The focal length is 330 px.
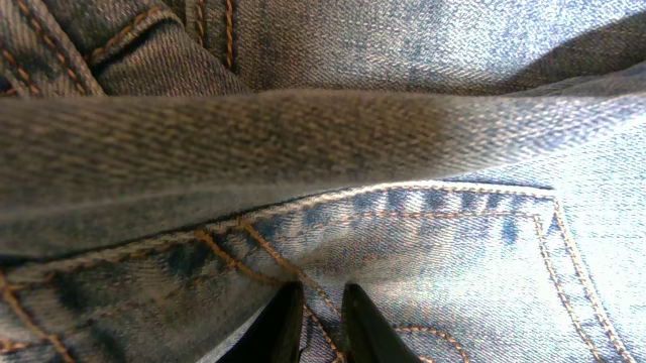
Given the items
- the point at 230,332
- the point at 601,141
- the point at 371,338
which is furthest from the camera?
the point at 230,332

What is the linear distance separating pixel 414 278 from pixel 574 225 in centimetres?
5.2

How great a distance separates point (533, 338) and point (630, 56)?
0.09 m

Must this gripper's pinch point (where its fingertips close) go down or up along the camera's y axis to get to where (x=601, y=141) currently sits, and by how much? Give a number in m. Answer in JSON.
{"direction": "up", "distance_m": 0.045}

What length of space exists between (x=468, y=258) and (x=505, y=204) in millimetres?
21

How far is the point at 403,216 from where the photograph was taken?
97 mm

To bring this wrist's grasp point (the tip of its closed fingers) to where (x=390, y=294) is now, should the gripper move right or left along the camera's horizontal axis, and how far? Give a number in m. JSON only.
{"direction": "right", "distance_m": 0.023}

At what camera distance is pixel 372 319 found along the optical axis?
71mm

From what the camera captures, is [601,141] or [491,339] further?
[491,339]

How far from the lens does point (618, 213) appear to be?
0.10 m

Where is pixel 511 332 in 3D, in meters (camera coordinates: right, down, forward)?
(0.064, 0.052, 0.112)

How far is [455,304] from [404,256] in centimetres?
2.6

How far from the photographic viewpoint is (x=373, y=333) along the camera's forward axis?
6.7cm

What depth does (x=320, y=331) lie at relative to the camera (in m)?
0.11

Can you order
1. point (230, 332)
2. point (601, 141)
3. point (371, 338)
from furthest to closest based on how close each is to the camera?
point (230, 332)
point (601, 141)
point (371, 338)

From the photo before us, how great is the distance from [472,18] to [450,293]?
0.08m

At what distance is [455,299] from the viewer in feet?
0.36

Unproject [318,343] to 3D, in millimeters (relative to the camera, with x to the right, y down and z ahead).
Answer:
(-2, 53, 107)

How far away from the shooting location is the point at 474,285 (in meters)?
0.11

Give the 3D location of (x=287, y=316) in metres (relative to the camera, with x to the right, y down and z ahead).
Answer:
(-0.009, 0.032, 0.078)

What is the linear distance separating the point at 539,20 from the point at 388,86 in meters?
0.04

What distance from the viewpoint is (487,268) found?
0.10 m

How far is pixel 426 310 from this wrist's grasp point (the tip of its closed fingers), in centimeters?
3.9

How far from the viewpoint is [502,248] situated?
0.337 feet

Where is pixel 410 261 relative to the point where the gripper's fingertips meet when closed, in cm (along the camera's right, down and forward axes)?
(2.8, -0.9, 0.8)

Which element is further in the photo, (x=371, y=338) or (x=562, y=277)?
(x=562, y=277)
